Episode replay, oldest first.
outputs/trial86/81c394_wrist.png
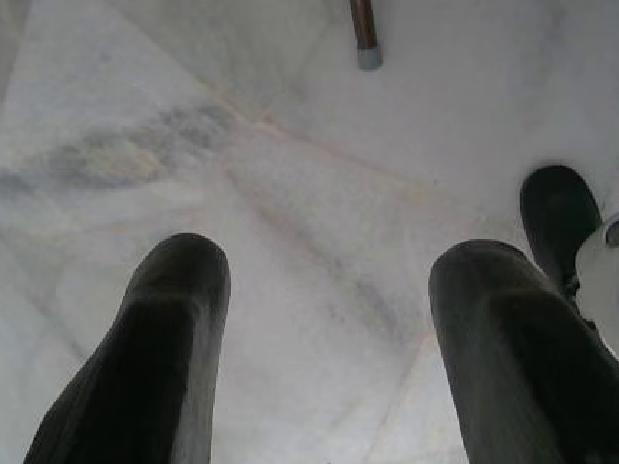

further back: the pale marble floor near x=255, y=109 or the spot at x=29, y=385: the spot at x=29, y=385
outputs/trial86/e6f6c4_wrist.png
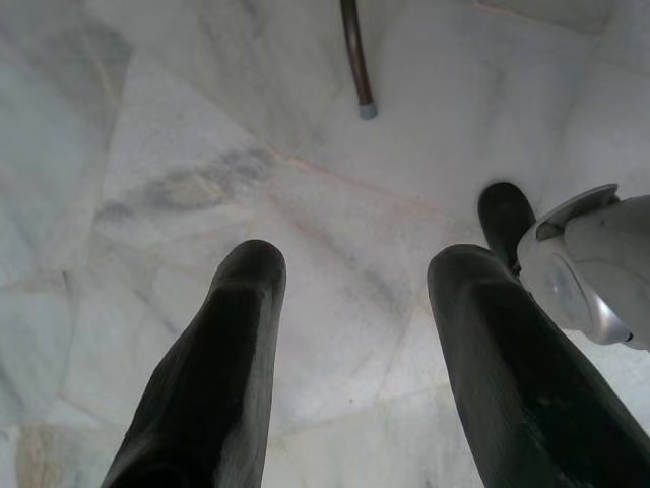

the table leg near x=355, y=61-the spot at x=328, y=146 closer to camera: the table leg near x=355, y=61
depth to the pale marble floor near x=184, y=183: 0.709 m
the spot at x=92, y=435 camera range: 0.843 m
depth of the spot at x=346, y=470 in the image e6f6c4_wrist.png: 0.705 m
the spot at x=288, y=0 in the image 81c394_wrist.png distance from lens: 0.645 m
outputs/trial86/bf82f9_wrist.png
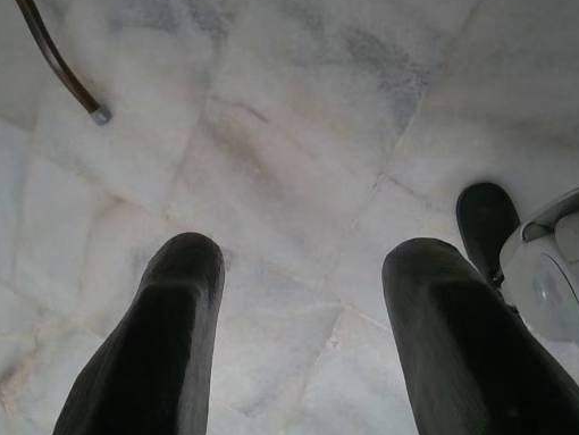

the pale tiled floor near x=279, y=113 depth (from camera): 0.658 m
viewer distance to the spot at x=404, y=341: 0.090 m
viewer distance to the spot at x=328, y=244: 0.659 m
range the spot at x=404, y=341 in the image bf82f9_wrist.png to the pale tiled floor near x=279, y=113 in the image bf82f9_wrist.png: 0.593 m
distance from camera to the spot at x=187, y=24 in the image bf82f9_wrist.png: 0.681 m
